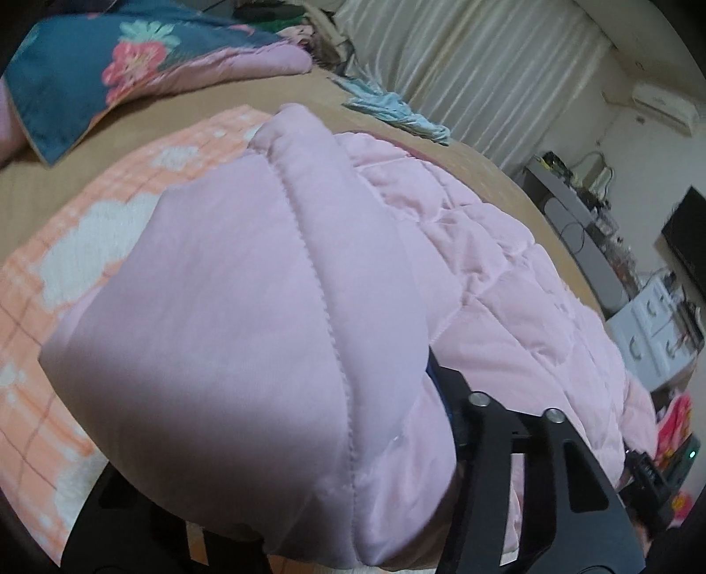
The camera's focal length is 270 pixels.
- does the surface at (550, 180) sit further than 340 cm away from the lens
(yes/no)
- No
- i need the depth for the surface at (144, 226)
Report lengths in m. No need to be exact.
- 0.19 m
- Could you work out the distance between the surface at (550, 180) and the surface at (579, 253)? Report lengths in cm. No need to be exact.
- 88 cm
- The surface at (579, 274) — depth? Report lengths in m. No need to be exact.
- 0.83 m
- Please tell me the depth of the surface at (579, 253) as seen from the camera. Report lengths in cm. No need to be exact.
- 137 cm
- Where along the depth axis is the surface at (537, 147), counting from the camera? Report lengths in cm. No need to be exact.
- 206 cm
